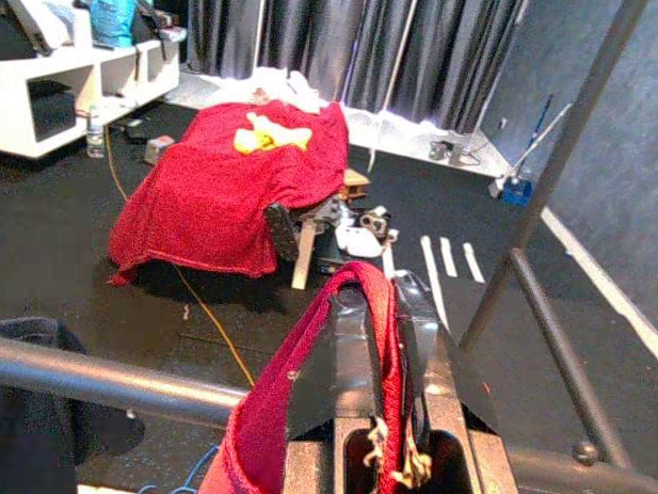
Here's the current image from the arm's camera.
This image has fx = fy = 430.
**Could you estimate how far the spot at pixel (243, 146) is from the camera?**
About 1307 millimetres.

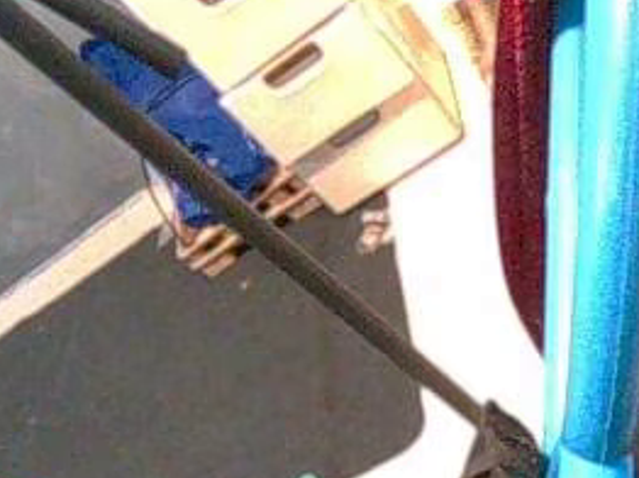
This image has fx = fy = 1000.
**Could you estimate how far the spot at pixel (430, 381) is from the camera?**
About 717 millimetres.

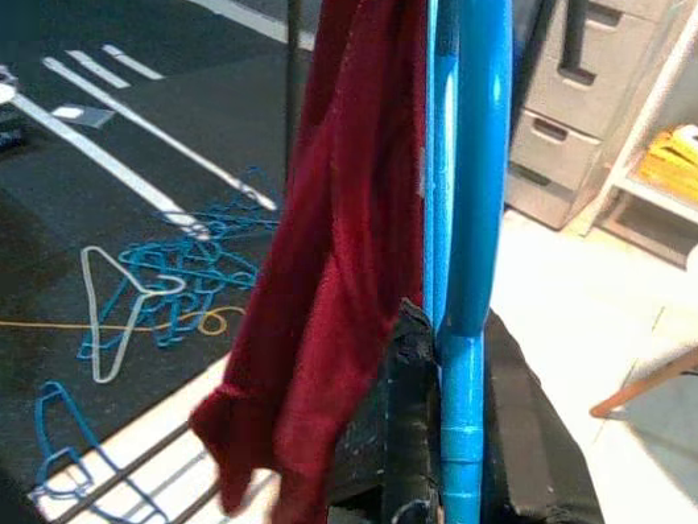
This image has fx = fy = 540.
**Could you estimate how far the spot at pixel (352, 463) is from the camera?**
About 73 millimetres.

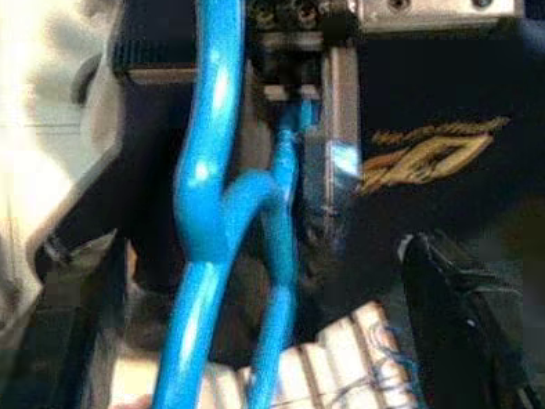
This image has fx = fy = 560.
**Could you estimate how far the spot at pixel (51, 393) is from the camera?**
About 66 millimetres.

